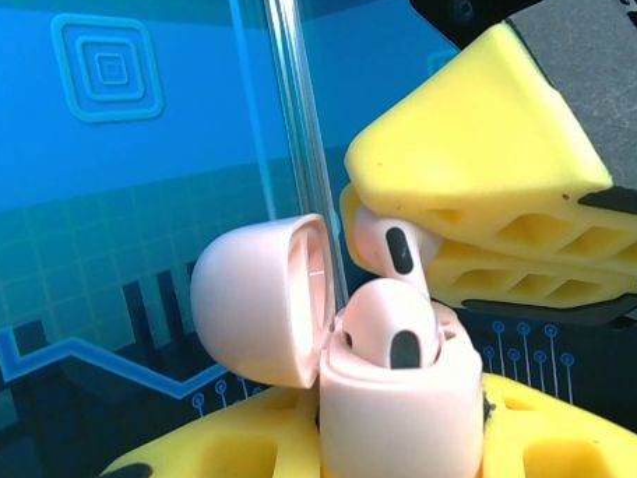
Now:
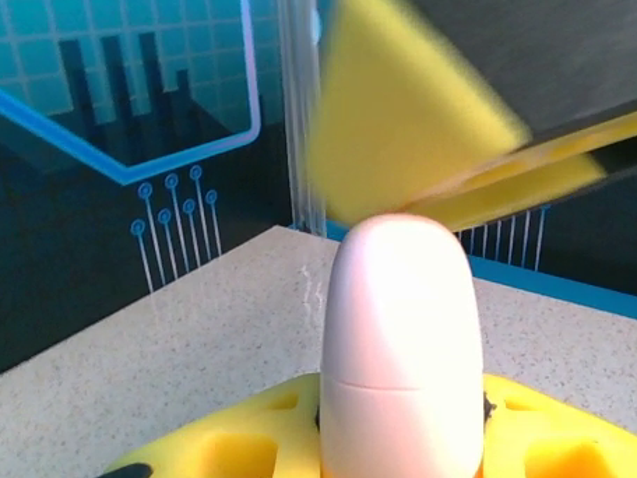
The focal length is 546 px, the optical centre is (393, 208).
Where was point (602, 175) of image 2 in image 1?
moved
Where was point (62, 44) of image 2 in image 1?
[125, 287]
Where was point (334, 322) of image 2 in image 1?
moved
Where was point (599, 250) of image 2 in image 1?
[630, 400]
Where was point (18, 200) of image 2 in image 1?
[91, 433]
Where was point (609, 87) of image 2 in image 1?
moved
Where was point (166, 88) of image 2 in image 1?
hidden
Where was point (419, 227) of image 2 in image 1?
moved
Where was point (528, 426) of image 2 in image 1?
on the gripper
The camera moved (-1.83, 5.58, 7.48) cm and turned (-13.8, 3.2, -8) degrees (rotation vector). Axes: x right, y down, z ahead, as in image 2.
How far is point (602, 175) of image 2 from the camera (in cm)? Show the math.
In image 1: it moved, so can't triangulate
Estimated depth ≈ 13.9 cm
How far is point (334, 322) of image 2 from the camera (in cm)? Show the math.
In image 1: it moved, so can't triangulate
Estimated depth ≈ 6.9 cm
